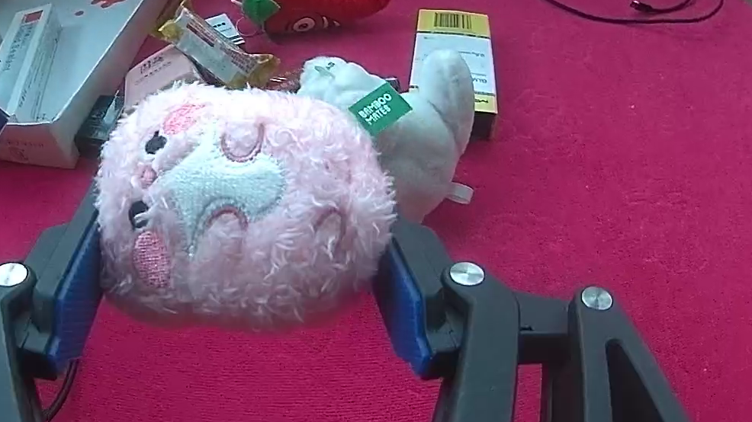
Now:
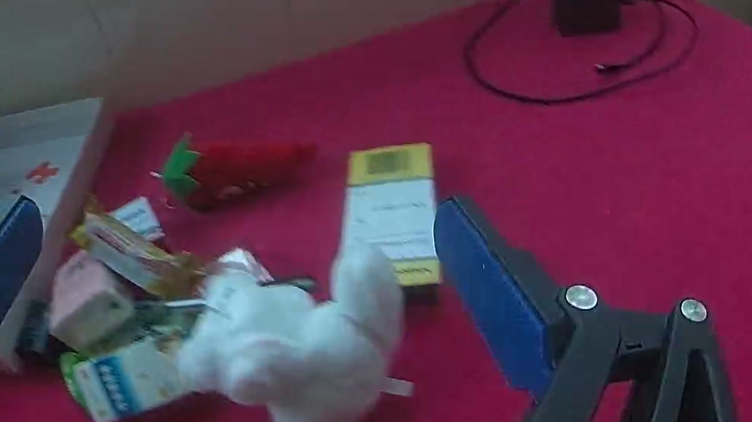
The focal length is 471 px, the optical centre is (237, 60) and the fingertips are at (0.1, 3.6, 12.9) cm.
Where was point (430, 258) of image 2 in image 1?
[489, 94]
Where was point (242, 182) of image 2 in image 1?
[318, 16]
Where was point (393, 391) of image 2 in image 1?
[453, 196]
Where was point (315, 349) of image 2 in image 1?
[406, 121]
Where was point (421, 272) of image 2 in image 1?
[481, 102]
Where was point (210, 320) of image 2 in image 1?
[313, 78]
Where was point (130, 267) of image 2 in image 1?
[216, 60]
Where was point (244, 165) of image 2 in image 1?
[323, 0]
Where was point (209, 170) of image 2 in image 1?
out of view
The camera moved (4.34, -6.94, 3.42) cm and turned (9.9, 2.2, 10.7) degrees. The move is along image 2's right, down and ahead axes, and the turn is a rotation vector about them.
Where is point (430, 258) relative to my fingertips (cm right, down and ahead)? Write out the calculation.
In image 1: (489, 94)
Lens distortion: too large to triangulate
Depth: about 22.1 cm
Right of the camera: about 10.3 cm
Down from the camera: about 10.6 cm
From the fingertips = (right, down, depth) - fingertips = (10.3, 10.6, 22.1) - (0.1, 3.6, 12.9) = (10.2, 7.0, 9.2) cm
Between the fingers? no
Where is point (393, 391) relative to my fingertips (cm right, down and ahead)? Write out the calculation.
In image 1: (453, 196)
Lens distortion: too large to triangulate
Depth: about 17.1 cm
Right of the camera: about 7.2 cm
Down from the camera: about 15.5 cm
From the fingertips = (right, down, depth) - fingertips = (7.2, 15.5, 17.1) - (0.1, 3.6, 12.9) = (7.1, 11.9, 4.2) cm
Between the fingers? no
